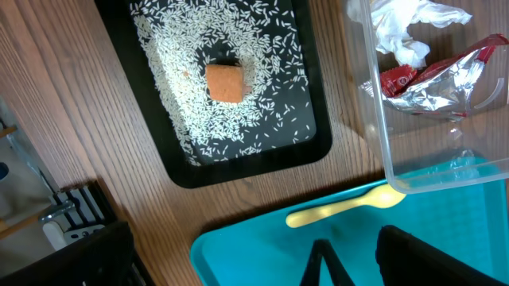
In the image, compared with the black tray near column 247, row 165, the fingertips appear lower.
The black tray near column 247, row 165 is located 9 inches from the end effector's fingertips.
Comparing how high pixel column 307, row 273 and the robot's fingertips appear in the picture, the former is lower.
